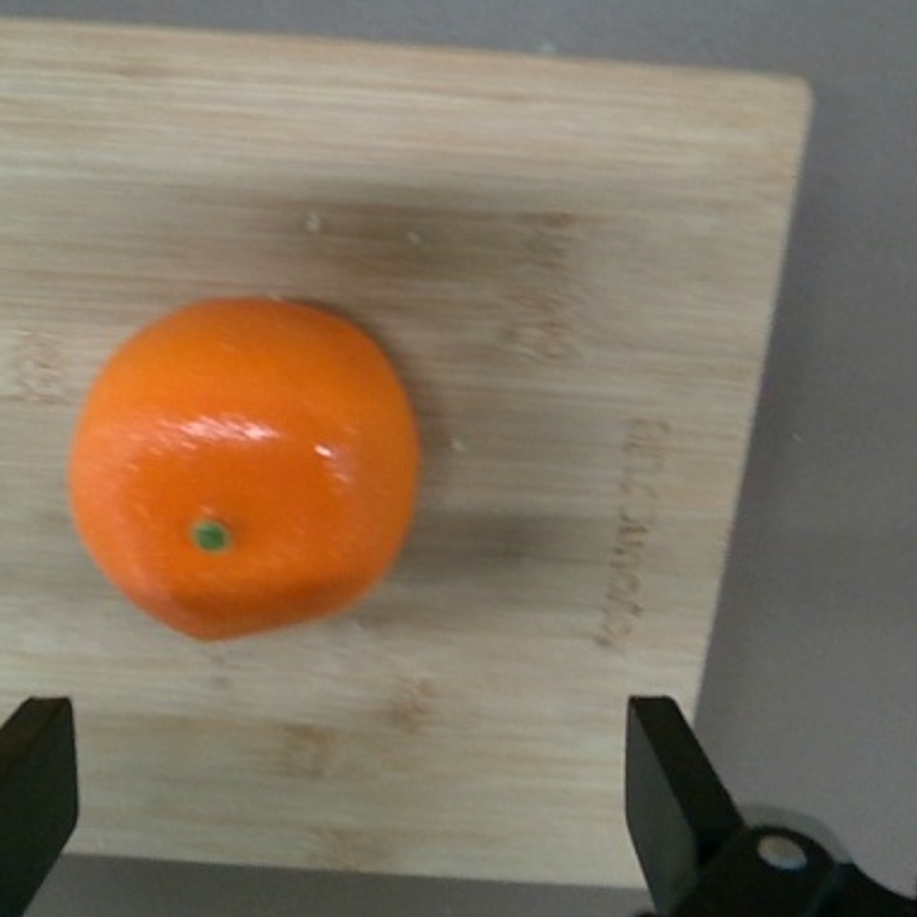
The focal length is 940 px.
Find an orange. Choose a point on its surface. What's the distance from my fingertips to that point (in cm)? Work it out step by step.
Where the fingertips would meet: pixel (353, 716), depth ≈ 16.4 cm
Orange: pixel (246, 465), depth ≈ 17.8 cm
Ahead = object depth - fingertip depth = 17.8 - 16.4 = 1.4 cm
Right of the fingertips ≈ -2.1 cm
Down from the fingertips ≈ -4.3 cm
Straight-line distance = √(ahead² + right² + down²) = √(1.4² + (-2.1)² + (-4.3)²) = 5.0 cm
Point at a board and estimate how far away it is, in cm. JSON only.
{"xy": [598, 256], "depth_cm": 22.0}
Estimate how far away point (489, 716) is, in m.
0.262
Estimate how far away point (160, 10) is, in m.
0.216
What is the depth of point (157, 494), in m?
0.180
